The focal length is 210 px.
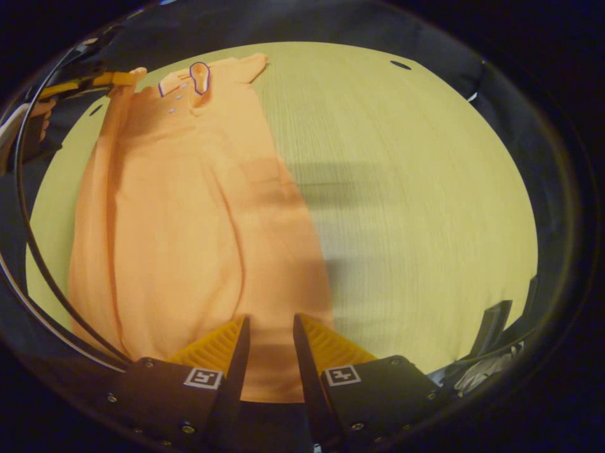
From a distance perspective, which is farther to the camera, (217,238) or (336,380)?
(217,238)

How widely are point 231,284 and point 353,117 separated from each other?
0.658 ft

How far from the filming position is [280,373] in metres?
0.118

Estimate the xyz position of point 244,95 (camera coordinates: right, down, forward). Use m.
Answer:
(-0.054, -0.171, 0.185)

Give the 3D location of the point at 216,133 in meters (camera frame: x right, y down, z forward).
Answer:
(-0.075, -0.103, 0.166)

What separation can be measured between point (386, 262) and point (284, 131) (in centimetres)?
14.7

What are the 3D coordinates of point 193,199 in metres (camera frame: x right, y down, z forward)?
(-0.084, -0.027, 0.146)

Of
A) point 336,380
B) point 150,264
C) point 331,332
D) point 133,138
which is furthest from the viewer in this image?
point 133,138

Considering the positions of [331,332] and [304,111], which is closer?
[331,332]

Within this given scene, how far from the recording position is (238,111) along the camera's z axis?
17.6 centimetres

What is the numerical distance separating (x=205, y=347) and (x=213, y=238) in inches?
3.40

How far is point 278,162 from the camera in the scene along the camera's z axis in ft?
0.516

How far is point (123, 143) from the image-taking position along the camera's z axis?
162mm

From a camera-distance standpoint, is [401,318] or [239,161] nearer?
[401,318]

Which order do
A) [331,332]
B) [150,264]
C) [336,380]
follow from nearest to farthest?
1. [336,380]
2. [331,332]
3. [150,264]

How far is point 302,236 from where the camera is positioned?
0.142 m

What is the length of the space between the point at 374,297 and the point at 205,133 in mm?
213

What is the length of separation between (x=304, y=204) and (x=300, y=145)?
62 millimetres

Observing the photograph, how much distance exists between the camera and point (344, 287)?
132mm

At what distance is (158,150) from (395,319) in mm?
267

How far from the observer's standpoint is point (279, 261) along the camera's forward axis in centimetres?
13.7

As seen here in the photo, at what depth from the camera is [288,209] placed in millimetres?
146

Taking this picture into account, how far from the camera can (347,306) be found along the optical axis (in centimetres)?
12.8
